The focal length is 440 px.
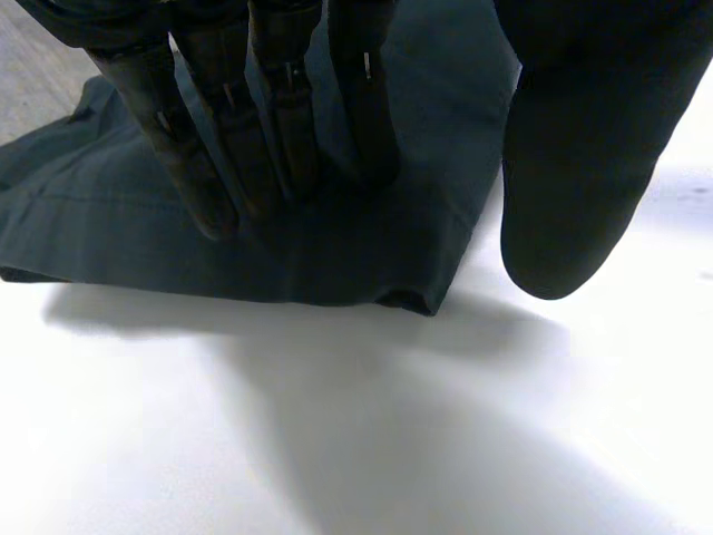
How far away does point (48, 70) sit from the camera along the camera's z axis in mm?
614

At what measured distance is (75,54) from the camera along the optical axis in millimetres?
631

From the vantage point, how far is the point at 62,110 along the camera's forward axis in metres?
0.637

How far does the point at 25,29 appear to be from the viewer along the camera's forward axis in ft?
1.923

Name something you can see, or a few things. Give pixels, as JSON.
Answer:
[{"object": "shorts", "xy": [335, 256]}]
